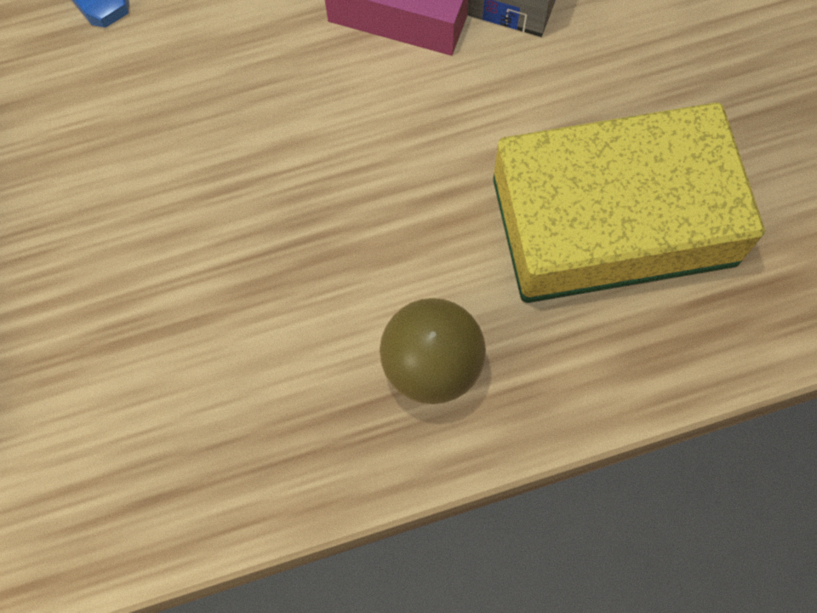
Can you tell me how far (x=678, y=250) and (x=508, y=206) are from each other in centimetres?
6.7

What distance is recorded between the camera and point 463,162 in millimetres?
407

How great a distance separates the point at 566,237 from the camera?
0.357 m

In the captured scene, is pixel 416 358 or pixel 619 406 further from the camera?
pixel 619 406

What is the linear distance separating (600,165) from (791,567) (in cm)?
86.8

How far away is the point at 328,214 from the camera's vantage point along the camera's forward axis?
15.71 inches

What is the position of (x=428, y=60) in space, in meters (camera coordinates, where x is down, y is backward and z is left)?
(-0.110, -0.424, -0.009)

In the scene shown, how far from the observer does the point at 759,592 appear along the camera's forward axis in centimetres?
106.7

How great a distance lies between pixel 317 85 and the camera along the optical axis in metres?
0.421

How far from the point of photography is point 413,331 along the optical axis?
13.39 inches

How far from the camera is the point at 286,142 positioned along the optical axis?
0.411 metres

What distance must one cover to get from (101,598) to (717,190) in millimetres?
275

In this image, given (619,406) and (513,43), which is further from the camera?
(513,43)

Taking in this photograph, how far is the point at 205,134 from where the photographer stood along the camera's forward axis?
0.413 meters

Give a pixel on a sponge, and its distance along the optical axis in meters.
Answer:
(625, 202), 0.362 meters

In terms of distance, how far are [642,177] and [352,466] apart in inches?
6.18

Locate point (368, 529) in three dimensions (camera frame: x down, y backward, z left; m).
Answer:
(0.083, -0.354, 0.015)
